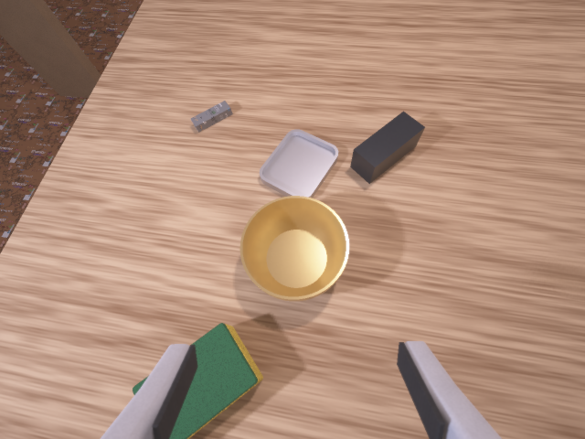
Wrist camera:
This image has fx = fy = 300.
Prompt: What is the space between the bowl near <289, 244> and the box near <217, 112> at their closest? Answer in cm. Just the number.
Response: 17.8

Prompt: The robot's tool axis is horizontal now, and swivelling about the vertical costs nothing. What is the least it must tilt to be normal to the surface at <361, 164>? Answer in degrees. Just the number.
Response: 0

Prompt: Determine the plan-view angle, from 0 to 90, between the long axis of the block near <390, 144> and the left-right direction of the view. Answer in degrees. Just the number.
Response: 40

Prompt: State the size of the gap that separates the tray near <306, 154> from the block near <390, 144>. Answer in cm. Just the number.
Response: 1.8

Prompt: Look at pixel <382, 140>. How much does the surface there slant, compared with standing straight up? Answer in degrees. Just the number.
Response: 90

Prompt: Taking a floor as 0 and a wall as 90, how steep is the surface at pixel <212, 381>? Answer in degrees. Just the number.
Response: 0

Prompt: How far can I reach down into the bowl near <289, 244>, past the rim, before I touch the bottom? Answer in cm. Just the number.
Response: 4.6

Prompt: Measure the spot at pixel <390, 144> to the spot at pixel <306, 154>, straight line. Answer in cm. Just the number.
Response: 10.4

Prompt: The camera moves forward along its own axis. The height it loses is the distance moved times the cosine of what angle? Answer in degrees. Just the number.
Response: 24

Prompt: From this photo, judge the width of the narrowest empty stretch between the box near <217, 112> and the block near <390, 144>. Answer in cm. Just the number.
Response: 18.4

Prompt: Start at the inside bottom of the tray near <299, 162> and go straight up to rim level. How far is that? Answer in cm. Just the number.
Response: 0.8

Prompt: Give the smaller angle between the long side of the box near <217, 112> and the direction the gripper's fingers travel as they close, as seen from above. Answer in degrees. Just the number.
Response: 33

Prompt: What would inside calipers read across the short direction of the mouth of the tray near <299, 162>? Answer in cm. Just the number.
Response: 6.7

